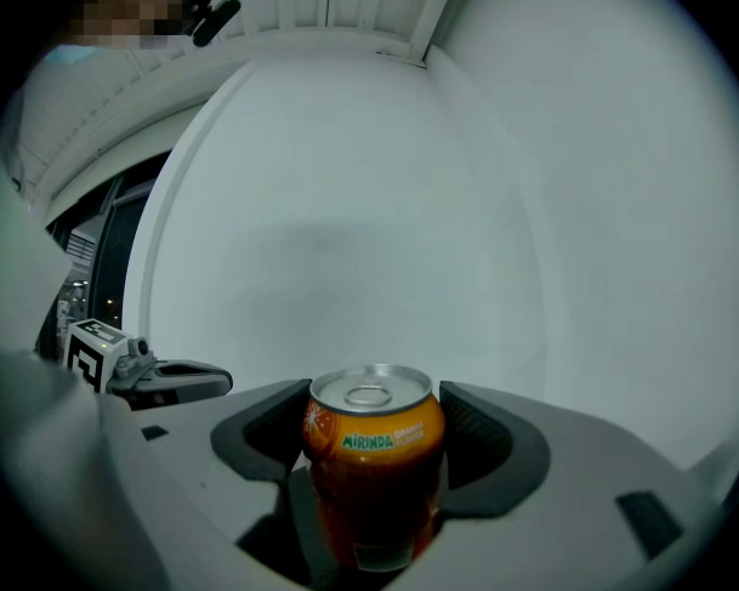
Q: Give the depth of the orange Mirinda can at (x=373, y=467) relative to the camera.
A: 5cm
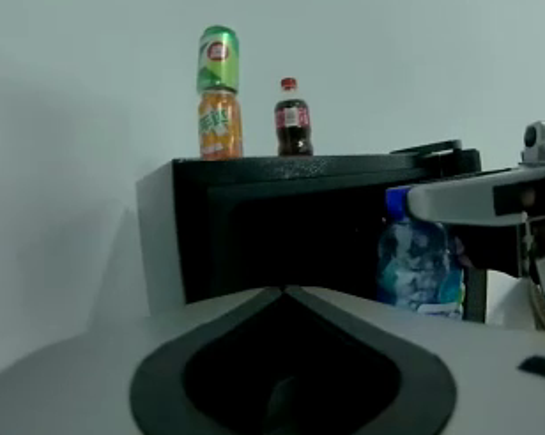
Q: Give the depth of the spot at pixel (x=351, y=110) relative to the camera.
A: 73cm
